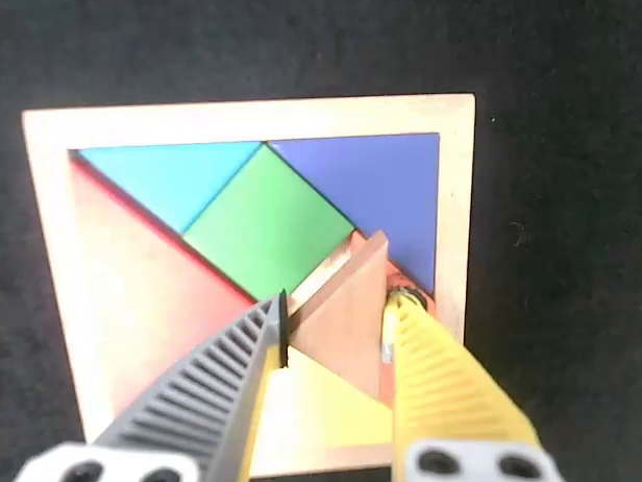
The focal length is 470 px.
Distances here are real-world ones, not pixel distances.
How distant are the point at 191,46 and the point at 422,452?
11.0 centimetres

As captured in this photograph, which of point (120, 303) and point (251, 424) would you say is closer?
point (251, 424)

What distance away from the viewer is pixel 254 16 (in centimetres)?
12.4

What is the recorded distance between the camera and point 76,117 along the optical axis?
0.405ft

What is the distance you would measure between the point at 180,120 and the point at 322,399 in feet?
0.31

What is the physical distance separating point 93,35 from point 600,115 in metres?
0.14

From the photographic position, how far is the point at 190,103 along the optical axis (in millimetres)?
128

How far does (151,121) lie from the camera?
0.12 metres

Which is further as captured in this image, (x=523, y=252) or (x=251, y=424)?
(x=523, y=252)

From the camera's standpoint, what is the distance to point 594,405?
0.17 meters

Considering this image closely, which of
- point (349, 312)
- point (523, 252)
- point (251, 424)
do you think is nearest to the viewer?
point (251, 424)

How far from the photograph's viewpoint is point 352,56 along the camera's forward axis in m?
0.13

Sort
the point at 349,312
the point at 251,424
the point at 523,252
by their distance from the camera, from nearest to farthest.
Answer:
the point at 251,424 → the point at 349,312 → the point at 523,252

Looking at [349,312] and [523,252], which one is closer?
[349,312]

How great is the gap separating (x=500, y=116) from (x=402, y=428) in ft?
0.30

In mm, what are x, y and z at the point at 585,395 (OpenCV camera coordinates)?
(90, 53, 165)

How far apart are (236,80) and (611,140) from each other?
4.32 inches

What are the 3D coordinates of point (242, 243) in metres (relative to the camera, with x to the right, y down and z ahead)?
(-0.023, 0.001, 0.138)

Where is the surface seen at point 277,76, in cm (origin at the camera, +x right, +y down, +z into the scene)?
(-1.2, -4.5, 12.8)

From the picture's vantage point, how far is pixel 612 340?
159 mm

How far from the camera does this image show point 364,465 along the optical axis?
0.532 ft

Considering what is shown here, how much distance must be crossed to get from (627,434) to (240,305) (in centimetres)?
14.6

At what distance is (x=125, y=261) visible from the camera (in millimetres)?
136
